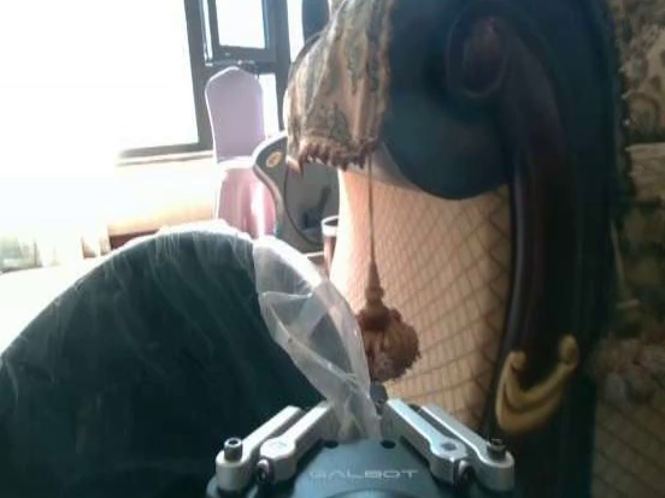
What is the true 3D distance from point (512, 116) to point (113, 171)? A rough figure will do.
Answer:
2.9 meters
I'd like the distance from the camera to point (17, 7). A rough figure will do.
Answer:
2.4 meters
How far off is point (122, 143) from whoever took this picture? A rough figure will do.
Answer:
2.9 meters
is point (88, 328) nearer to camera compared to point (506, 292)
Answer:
yes
